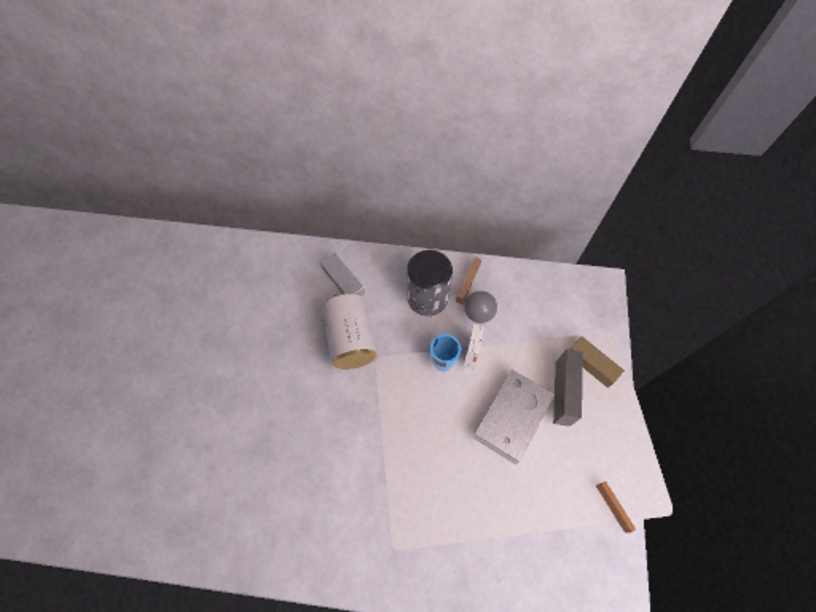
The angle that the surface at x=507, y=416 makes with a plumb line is 90 degrees.
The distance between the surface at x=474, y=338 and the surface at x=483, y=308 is 2.8 inches.
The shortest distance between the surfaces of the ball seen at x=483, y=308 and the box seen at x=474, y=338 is 1.1 inches.
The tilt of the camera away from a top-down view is 26 degrees.
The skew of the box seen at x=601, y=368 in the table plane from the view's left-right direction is 45 degrees.
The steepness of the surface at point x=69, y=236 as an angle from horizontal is 0 degrees.
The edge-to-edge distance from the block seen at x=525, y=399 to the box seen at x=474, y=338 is 2.1 inches.
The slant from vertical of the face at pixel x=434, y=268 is 90 degrees.
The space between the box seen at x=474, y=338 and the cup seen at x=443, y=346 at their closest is 0.4 inches.
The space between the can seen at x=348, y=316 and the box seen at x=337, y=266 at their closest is 0.5 inches.
